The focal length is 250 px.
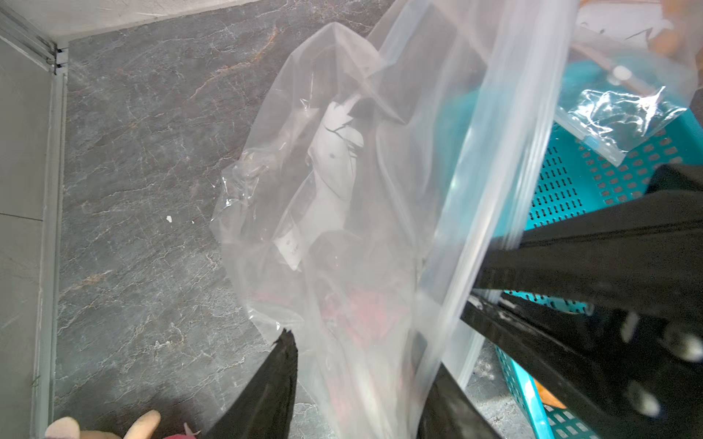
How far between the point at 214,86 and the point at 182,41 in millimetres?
103

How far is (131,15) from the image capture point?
1.381ft

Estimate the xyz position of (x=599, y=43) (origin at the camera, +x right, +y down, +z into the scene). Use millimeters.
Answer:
(276, -172, 271)

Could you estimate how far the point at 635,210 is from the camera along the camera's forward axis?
64mm

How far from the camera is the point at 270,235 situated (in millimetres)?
333

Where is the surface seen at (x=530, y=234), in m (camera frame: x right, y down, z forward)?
(0.057, 0.007, 0.077)

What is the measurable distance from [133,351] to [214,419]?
0.129 meters

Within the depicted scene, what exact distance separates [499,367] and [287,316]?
267 millimetres

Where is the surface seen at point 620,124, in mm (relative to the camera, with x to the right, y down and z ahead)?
(271, -80, 246)

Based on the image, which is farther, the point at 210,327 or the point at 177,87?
the point at 177,87

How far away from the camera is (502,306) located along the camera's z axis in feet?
0.317

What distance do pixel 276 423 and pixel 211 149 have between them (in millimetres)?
369

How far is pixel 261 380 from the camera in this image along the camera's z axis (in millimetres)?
70

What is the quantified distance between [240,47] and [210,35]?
0.056m

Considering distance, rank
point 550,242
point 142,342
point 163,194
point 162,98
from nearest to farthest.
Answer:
point 550,242 < point 142,342 < point 163,194 < point 162,98

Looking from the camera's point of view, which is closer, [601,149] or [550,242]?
[550,242]

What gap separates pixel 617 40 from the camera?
27.1 centimetres

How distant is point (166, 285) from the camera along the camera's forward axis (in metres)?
0.322

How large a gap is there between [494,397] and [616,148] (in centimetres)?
29.0

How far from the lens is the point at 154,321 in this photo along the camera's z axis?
1.025ft

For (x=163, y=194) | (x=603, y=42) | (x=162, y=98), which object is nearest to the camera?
(x=603, y=42)

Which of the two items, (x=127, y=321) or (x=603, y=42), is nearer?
(x=603, y=42)

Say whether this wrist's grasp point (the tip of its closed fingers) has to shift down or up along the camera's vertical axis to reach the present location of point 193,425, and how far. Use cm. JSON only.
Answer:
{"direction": "down", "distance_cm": 18.6}

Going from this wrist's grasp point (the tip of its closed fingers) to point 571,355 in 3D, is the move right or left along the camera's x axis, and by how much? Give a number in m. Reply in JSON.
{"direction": "right", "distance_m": 0.073}

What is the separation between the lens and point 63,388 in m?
0.297

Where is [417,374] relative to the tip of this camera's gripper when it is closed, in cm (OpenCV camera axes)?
(2.1, -0.2, -1.9)

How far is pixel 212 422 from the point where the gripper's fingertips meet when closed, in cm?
31.1
